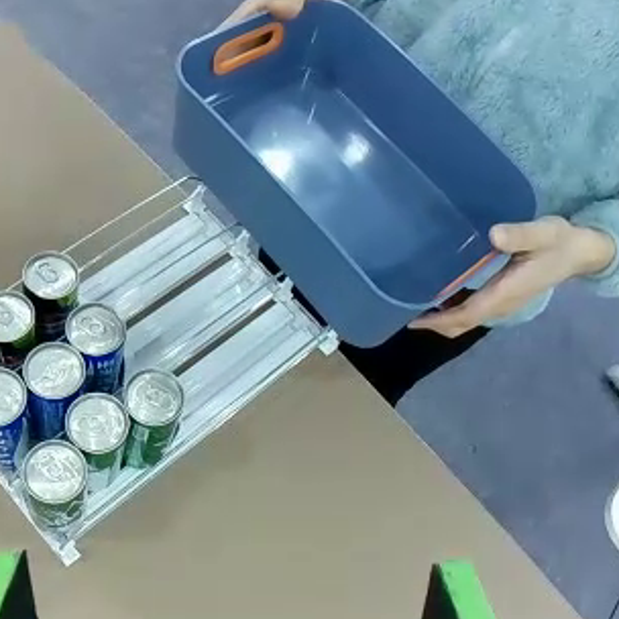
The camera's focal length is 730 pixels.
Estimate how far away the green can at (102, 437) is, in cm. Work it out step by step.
Real span ≈ 4.1 cm
Edge pixels: (80, 447), (127, 428)
Apparent span = √((127 − 80)² + (447 − 428)²) = 51 px
Distance = focal length × real span ÷ apparent span = 730 × 4.1 ÷ 51 = 58.7 cm
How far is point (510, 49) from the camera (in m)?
0.573
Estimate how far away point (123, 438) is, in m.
0.584
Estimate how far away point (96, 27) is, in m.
2.126
